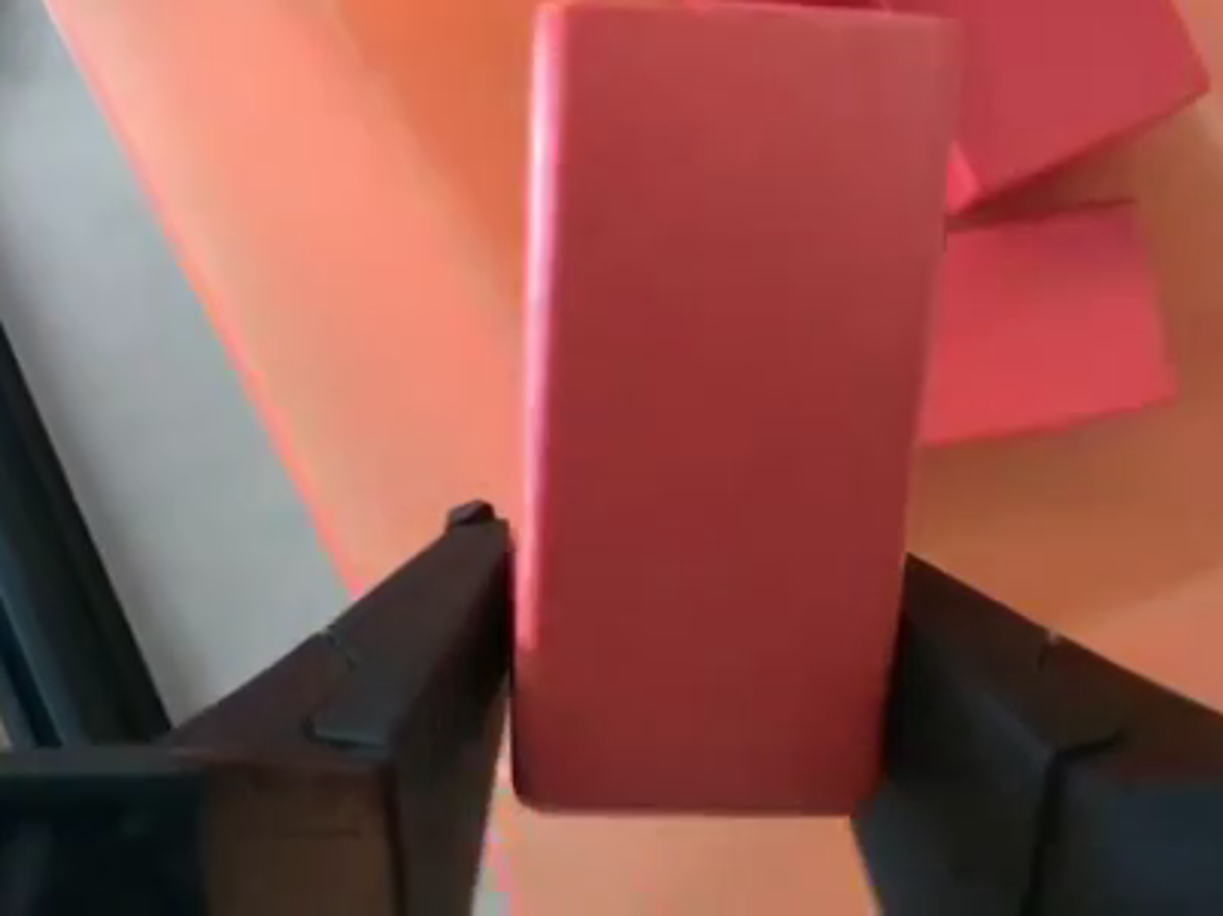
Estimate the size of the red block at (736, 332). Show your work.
Real size ≈ 6.4 cm
Endpoints: (719, 811), (749, 8)
Size in pixels = √((749 - 719)² + (811 - 8)²) = 804 px
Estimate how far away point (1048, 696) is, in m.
0.065
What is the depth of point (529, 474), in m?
0.078
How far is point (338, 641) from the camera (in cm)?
7.3
